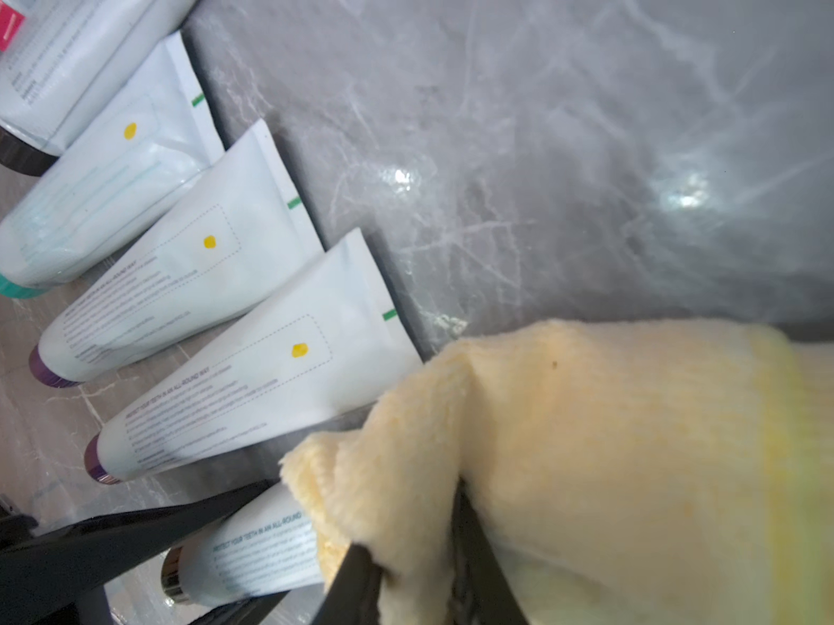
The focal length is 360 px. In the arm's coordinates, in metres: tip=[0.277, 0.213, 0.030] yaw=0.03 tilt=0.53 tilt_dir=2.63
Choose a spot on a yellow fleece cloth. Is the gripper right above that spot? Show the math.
Yellow fleece cloth: at (654, 460)
Going straight down, the gripper lands at: (450, 473)
Gap right in the picture ≈ 0.049 m
Gap up in the picture ≈ 0.029 m
Picture right, in the arm's axes = (cos(yaw), sin(yaw)) = (cos(0.03), sin(0.03)) = (1.000, 0.030)
Picture up, in the arm's axes = (-sin(yaw), cos(yaw)) = (-0.030, 1.000)
Move = gap right × picture right + gap up × picture up = 0.049 × (1.000, 0.030) + 0.029 × (-0.030, 1.000) = (0.048, 0.030) m
New position = tip + move = (0.277, 0.213) + (0.048, 0.030) = (0.325, 0.243) m
Length of the move = √(0.048² + 0.030²) = 0.057 m
Lined up (within 0.02 m)? 0.057 ≥ 0.02, so no
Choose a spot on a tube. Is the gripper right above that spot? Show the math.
Tube: at (145, 149)
Going straight down, the gripper lands at: (450, 473)
Gap right in the picture ≈ -0.117 m
Gap up in the picture ≈ 0.098 m
Picture right, in the arm's axes = (cos(yaw), sin(yaw)) = (cos(0.03), sin(0.03)) = (1.000, 0.030)
Picture up, in the arm's axes = (-sin(yaw), cos(yaw)) = (-0.030, 1.000)
Move = gap right × picture right + gap up × picture up = -0.117 × (1.000, 0.030) + 0.098 × (-0.030, 1.000) = (-0.120, 0.094) m
New position = tip + move = (0.277, 0.213) + (-0.120, 0.094) = (0.157, 0.307) m
Length of the move = √((-0.120)² + 0.094²) = 0.152 m
Lined up (within 0.02 m)? 0.152 ≥ 0.02, so no
